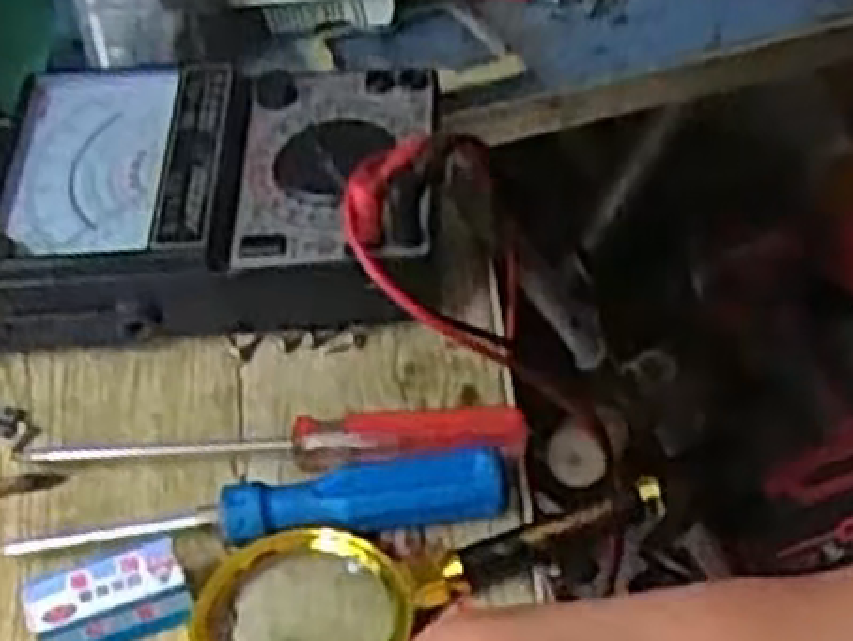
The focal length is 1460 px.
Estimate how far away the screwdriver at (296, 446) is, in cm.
48.9
